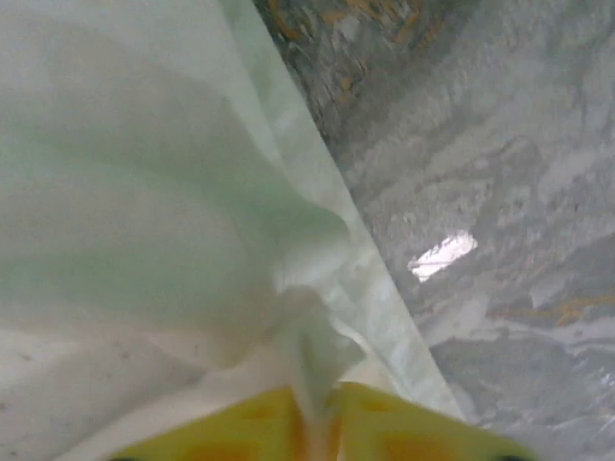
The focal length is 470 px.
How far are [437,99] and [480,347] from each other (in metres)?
0.07

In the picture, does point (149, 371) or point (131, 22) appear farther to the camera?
point (149, 371)

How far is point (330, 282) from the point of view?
11.9 cm

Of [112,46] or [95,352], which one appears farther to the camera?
[95,352]

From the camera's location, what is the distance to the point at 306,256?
0.11 metres

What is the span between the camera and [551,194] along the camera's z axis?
0.392ft

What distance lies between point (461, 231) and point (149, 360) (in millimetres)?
87

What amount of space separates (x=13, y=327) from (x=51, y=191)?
1.39 inches

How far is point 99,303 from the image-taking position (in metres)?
0.11

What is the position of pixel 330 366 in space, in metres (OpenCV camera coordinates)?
(0.005, 0.030, 0.102)

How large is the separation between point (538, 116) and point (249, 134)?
0.07 m

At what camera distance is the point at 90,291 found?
106mm

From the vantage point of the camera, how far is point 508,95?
0.358 ft

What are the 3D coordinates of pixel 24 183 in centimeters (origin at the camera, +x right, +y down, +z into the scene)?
(-5.9, -1.0, 9.8)

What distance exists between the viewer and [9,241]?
4.02 inches

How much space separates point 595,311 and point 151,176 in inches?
4.99

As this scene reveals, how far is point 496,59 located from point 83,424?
0.14 meters

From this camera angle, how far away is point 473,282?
12.6 centimetres

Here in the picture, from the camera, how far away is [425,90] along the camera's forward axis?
10.7cm

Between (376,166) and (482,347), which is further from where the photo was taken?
(482,347)

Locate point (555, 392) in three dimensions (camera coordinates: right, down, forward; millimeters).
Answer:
(77, 50, 144)
